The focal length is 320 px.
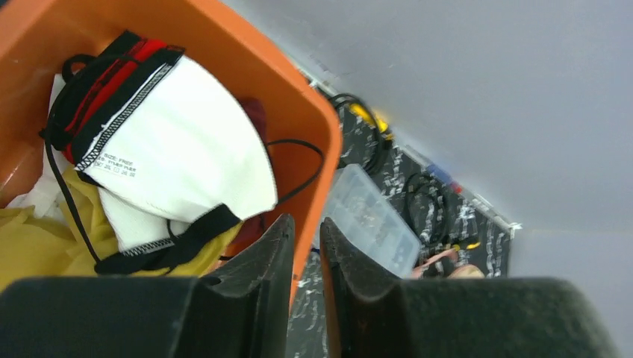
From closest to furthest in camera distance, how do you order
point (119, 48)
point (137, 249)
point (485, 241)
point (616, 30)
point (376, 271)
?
point (376, 271) → point (137, 249) → point (119, 48) → point (616, 30) → point (485, 241)

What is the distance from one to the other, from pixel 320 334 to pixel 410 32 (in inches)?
16.66

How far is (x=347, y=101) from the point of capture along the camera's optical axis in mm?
539

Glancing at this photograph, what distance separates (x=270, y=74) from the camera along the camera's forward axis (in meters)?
0.328

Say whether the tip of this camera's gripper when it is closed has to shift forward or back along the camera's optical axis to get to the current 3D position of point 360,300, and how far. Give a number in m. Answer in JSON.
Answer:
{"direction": "back", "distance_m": 0.106}

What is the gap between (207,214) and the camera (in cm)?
24.7

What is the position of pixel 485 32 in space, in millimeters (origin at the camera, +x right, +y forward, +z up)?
(205, 374, 176)

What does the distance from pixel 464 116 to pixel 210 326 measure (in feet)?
1.856

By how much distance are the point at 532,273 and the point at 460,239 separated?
0.324m

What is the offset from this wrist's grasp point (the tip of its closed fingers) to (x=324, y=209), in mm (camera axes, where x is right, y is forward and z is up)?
(20, 279, -18)

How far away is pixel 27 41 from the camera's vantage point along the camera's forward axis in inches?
8.51

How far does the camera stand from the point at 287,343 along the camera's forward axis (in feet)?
1.386

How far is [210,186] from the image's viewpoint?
0.848 ft

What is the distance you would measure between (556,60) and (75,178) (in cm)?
51.3

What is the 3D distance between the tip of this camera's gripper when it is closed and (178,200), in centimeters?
13.9

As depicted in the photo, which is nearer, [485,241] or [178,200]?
[178,200]

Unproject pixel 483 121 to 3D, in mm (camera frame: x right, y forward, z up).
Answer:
(281, 522, 98)

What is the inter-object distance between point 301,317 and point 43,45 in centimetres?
39.6

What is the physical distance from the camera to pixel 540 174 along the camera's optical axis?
0.617 m

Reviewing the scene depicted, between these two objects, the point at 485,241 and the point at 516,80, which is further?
the point at 485,241

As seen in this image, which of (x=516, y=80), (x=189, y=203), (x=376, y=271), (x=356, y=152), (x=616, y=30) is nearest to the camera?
(x=376, y=271)

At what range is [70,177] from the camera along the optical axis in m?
0.240

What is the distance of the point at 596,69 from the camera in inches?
14.88

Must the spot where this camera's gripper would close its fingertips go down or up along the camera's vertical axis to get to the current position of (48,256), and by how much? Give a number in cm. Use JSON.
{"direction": "down", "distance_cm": 3.7}

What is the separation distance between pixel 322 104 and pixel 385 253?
26.1 centimetres

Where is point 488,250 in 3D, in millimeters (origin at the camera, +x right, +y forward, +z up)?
(435, 784, -167)
